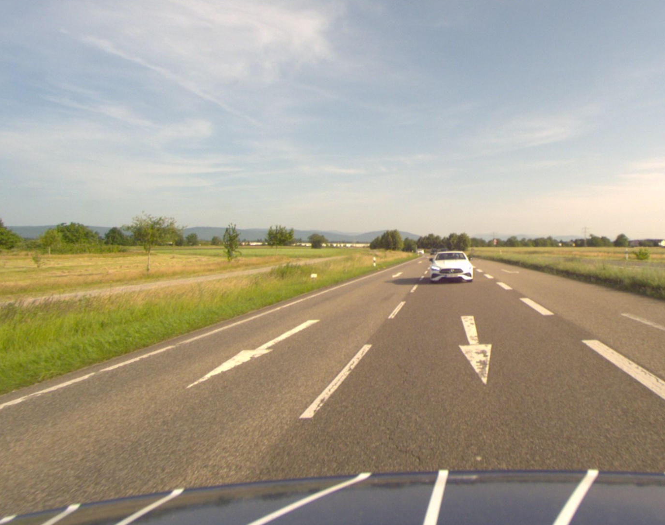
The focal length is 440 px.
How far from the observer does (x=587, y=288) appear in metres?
14.2

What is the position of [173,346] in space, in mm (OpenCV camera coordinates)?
(-2854, 1599, 9515)

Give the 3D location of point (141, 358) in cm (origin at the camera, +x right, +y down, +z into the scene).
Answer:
(-309, 164, 867)

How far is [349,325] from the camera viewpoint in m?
10.4

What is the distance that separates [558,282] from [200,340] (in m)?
13.6

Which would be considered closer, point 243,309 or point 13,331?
point 13,331

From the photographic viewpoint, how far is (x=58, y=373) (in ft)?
24.6

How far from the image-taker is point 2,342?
930cm

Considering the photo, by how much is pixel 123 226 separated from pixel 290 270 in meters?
16.8

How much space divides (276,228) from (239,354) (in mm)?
55657

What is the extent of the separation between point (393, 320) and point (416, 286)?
879cm

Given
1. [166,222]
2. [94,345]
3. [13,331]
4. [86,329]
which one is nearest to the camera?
[94,345]

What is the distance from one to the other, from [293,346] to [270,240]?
181 ft

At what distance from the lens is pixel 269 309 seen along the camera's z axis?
14.2 meters

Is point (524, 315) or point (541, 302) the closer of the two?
point (524, 315)

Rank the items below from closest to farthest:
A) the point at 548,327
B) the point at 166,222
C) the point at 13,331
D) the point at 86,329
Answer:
the point at 548,327, the point at 13,331, the point at 86,329, the point at 166,222

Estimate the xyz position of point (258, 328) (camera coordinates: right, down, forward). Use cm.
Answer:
(-153, 149, 1084)

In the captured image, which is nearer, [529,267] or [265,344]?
[265,344]

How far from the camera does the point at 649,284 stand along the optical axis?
11.4 meters

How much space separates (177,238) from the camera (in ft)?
126

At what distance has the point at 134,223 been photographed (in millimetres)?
37267

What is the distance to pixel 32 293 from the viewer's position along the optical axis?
26.2 meters

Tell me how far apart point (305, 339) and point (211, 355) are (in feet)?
5.44
